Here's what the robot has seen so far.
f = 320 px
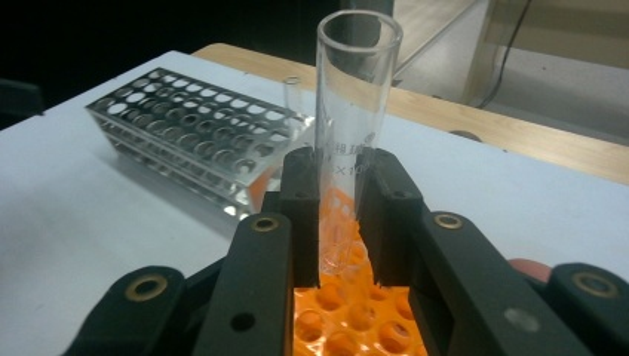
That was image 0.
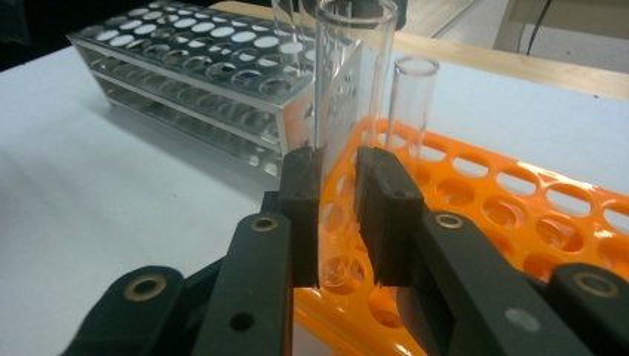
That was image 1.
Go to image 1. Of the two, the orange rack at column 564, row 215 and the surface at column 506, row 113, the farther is the surface at column 506, row 113.
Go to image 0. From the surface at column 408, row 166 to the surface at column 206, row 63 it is 41.6 cm.
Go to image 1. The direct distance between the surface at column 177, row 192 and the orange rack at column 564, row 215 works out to 23.4 cm.
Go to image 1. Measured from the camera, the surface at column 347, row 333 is 11.9 cm away.
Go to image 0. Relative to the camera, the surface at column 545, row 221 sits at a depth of 29.2 cm.
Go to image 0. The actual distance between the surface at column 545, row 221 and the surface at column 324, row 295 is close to 22.4 cm.
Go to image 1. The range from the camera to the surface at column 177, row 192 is 23.9 cm.
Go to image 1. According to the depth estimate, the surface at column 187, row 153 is 27.0 cm from the camera.
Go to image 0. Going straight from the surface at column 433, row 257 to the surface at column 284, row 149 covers 22.1 cm.
